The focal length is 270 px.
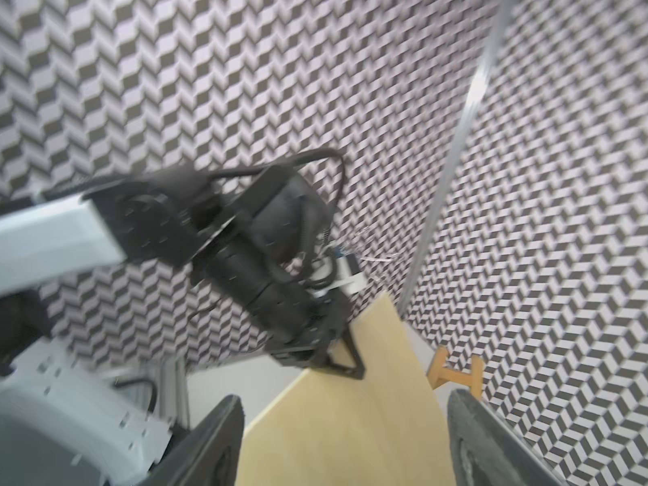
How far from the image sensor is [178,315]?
0.623 metres

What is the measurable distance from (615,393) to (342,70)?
0.805 metres

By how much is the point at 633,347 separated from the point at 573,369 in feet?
0.365

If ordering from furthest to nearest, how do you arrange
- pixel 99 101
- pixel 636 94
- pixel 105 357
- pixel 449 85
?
1. pixel 449 85
2. pixel 105 357
3. pixel 636 94
4. pixel 99 101

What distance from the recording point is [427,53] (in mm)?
647

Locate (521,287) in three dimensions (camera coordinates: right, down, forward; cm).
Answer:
(47.7, 10.1, 66.6)

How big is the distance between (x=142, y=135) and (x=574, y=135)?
0.832 meters

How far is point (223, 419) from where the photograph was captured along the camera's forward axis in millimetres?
77

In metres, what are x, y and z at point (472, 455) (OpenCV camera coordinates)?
(0.042, 0.056, 0.076)

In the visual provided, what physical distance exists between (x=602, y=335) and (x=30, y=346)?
917 millimetres

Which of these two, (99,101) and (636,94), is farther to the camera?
(636,94)

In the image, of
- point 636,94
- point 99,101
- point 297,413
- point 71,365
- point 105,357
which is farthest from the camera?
point 105,357

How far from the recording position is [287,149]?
23.60 inches

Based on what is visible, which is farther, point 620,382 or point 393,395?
point 620,382

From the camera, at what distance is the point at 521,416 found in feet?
2.218

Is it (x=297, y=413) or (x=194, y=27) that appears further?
(x=194, y=27)

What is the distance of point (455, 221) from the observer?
2.665 ft

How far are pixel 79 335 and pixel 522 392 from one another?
1013 mm

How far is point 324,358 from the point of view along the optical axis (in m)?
0.261

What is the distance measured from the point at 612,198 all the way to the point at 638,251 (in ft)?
0.328

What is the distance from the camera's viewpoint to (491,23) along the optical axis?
69.4cm

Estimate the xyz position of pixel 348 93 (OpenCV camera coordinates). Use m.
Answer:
(0.053, -0.303, 0.600)

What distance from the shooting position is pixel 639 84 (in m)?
0.493
